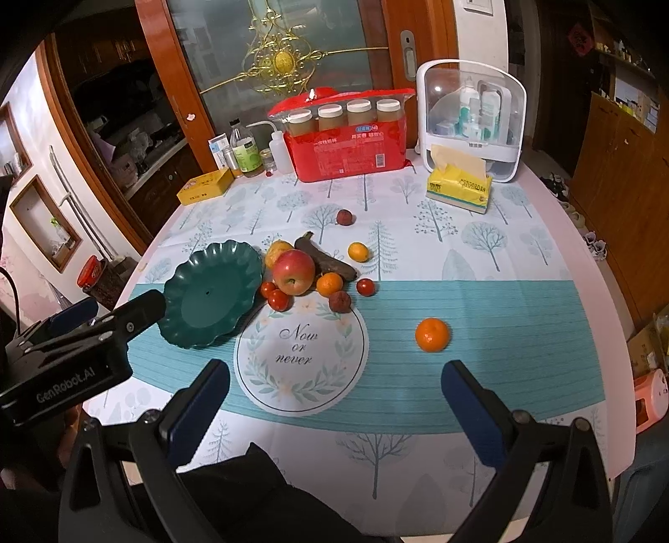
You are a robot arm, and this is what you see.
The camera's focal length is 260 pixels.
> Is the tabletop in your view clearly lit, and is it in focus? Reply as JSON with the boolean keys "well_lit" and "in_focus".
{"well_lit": true, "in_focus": true}
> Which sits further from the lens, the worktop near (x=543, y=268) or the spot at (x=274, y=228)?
the spot at (x=274, y=228)
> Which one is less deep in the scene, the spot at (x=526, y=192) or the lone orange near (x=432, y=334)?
the lone orange near (x=432, y=334)
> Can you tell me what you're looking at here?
I see a home dining table with a patterned cover, holding a green plate, a cluster of fruit, a red pack of bottled drinks and some household items, with robot arms or grippers reaching in from the near side.
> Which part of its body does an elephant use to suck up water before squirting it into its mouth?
An elephant uses its trunk.
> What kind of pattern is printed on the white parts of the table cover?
The white parts are printed with trees and leaf shapes in muted blue-grey tones.
